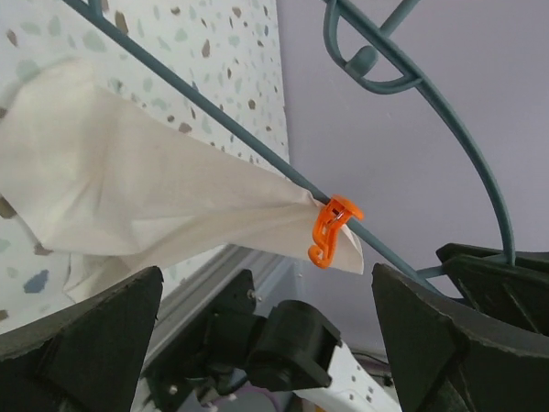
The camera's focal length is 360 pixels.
further back: the orange clip at (329,232) or pixel (325,354) = pixel (325,354)
further back: pixel (105,190) or pixel (158,287) = pixel (105,190)
further back: pixel (237,339) or pixel (244,151) = pixel (244,151)
